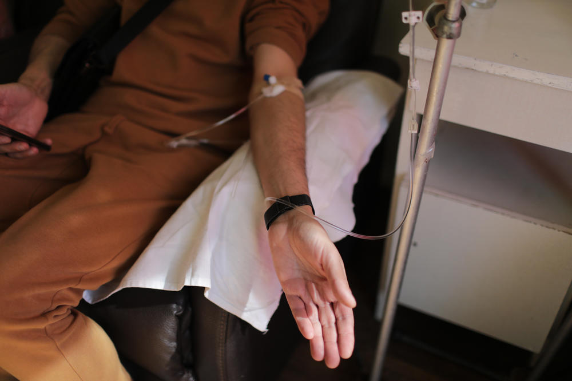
Which one is less deep in the scene, the surface at (471, 147) or the folded fabric?
=> The folded fabric.
What's the depth to the surface at (571, 265)? No need to be exact.
=> 884 mm.
Give me the range from the camera to the surface at (557, 231). No need to be exact.
=> 866 mm.
How far does the surface at (326, 260) lie from the point of view of this shot? No need to be exact.
=> 725 mm.
What's the length of the vector from the folded fabric seen at (239, 203) to the surface at (326, 260)? No need to be exact.
=> 180 mm.
Give me the direct distance from the surface at (471, 147) to the surface at (557, 231). No need to be exact.
=> 223 mm.
